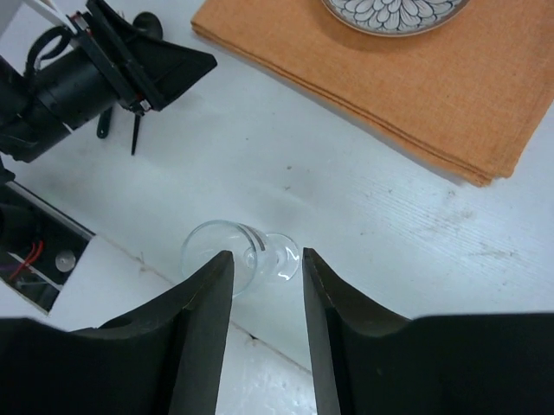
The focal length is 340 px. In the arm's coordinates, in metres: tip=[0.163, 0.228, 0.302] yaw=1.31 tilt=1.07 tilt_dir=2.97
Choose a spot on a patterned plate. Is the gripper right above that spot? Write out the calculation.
Patterned plate: pixel (383, 17)
Going straight down, the gripper lands at: (310, 267)
Offset right in the image ≈ 0.103 m
Offset up in the image ≈ 0.315 m
Image right, in the arm's axes = (cos(yaw), sin(yaw)) = (cos(1.31), sin(1.31)) = (0.258, 0.966)
Image up, in the arm's axes = (-sin(yaw), cos(yaw)) = (-0.966, 0.258)
Move = offset right × image right + offset up × image up = 0.103 × (0.258, 0.966) + 0.315 × (-0.966, 0.258) = (-0.278, 0.181) m
Goal = tip + move = (0.163, 0.228) + (-0.278, 0.181) = (-0.115, 0.409) m
Length of the move = √((-0.278)² + 0.181²) = 0.332 m
Lined up (within 0.02 m)? 0.332 ≥ 0.02, so no
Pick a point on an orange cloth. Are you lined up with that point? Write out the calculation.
Orange cloth: pixel (460, 92)
Going straight down, the gripper lands at: (310, 267)
Offset right in the image ≈ 0.188 m
Offset up in the image ≈ 0.206 m
Image right, in the arm's axes = (cos(yaw), sin(yaw)) = (cos(1.31), sin(1.31)) = (0.258, 0.966)
Image up, in the arm's axes = (-sin(yaw), cos(yaw)) = (-0.966, 0.258)
Move = offset right × image right + offset up × image up = 0.188 × (0.258, 0.966) + 0.206 × (-0.966, 0.258) = (-0.150, 0.235) m
Goal = tip + move = (0.163, 0.228) + (-0.150, 0.235) = (0.013, 0.463) m
Length of the move = √((-0.150)² + 0.235²) = 0.279 m
Lined up (within 0.02 m)? 0.279 ≥ 0.02, so no
